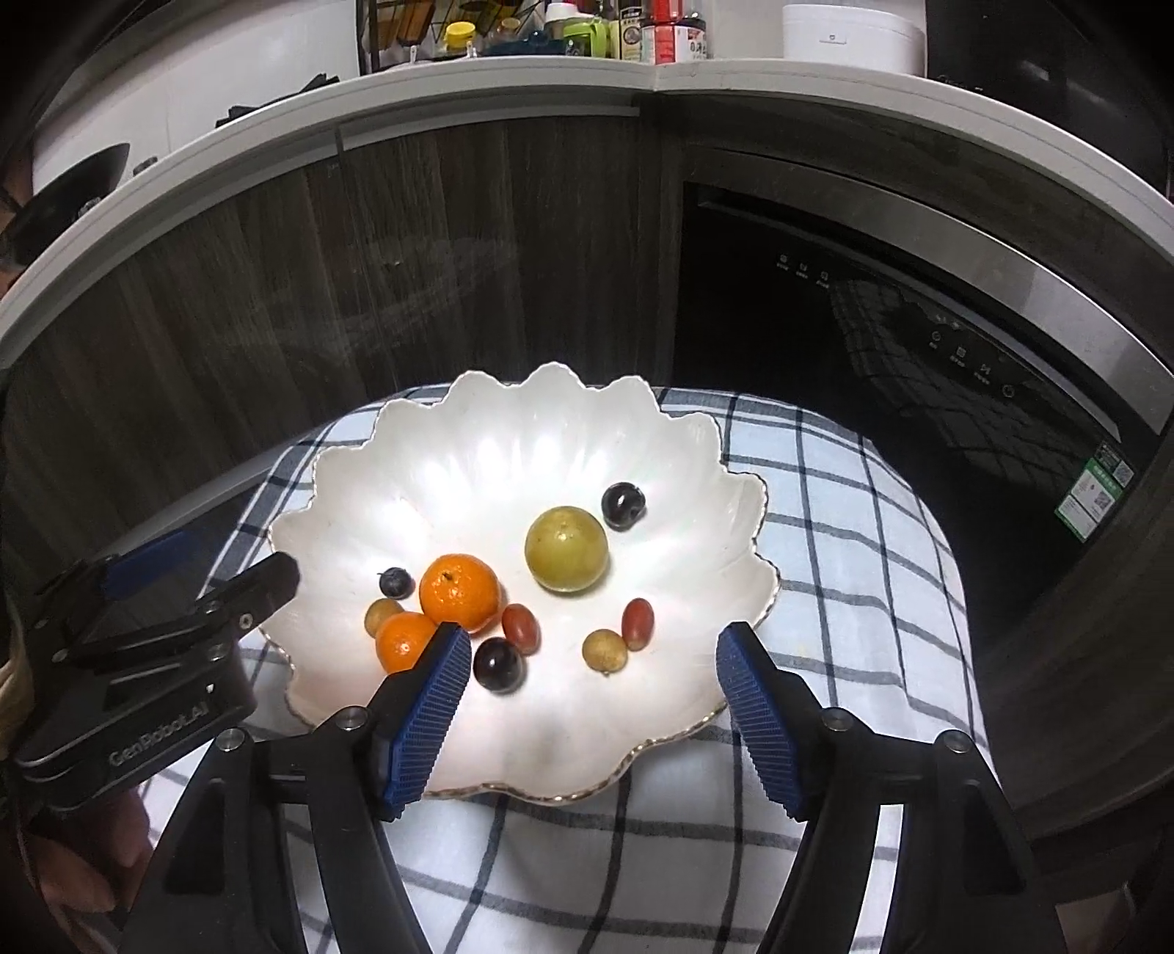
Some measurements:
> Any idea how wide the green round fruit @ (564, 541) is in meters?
0.046
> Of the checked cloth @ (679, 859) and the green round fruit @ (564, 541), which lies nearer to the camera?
checked cloth
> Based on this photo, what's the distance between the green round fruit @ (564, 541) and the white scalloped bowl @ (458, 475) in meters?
0.122
